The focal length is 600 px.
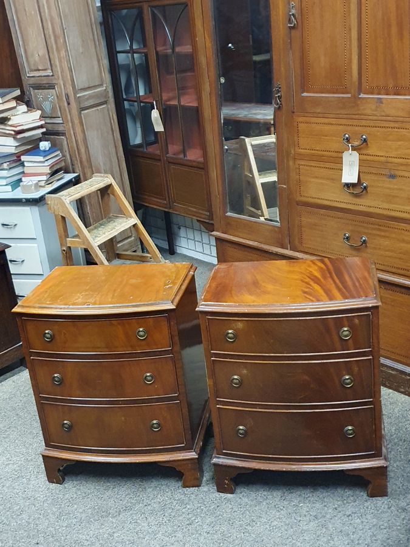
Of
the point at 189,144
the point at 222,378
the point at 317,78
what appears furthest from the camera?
the point at 189,144

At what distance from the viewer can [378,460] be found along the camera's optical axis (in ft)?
6.51

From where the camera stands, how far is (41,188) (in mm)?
3449

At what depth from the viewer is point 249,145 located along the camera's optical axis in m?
2.75

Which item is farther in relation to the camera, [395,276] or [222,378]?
[395,276]

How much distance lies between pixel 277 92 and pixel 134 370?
129cm

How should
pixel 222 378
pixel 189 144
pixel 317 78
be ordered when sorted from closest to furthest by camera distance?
1. pixel 222 378
2. pixel 317 78
3. pixel 189 144

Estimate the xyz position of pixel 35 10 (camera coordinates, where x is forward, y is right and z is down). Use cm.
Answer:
(342, -96, -149)

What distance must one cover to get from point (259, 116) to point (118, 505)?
169 centimetres

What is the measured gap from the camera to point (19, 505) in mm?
2201

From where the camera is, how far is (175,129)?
367cm

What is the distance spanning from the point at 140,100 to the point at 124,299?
2.15m

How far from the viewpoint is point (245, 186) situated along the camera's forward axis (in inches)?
112

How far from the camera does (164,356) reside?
2021mm

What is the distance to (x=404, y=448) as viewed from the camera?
7.39 ft

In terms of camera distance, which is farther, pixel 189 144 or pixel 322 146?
pixel 189 144

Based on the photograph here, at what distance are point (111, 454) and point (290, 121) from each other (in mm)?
1496

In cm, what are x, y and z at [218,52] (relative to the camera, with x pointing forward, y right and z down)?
(270, 6, -99)

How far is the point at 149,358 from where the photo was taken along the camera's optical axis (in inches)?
79.8

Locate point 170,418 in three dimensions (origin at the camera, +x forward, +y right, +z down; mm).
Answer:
(2102, -118, 504)

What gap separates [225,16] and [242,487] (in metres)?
1.93

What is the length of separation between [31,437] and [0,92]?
6.74 ft

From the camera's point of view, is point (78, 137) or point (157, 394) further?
point (78, 137)
